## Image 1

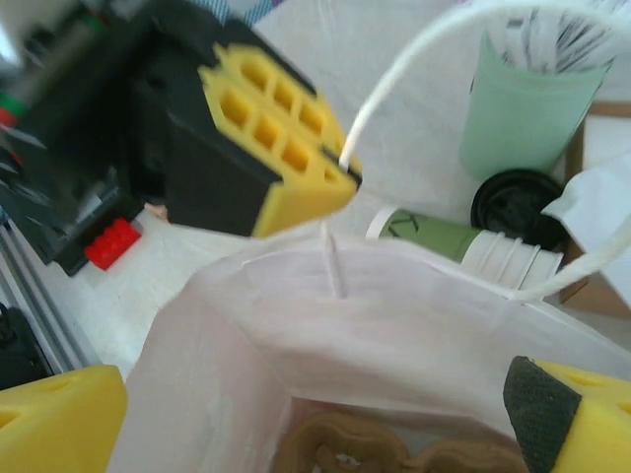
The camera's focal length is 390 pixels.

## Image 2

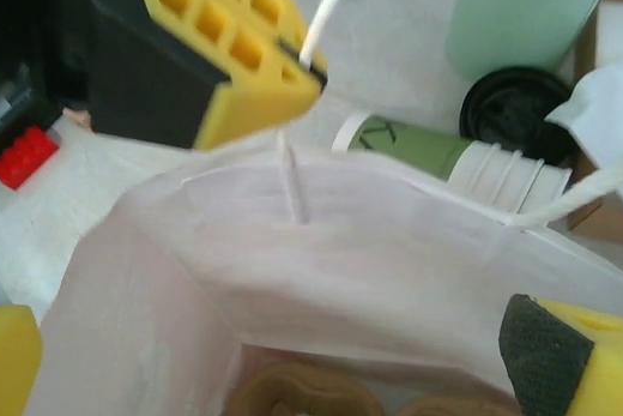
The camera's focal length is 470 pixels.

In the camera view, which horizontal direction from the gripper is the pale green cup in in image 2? Right.
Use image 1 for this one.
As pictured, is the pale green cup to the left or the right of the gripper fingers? Right.
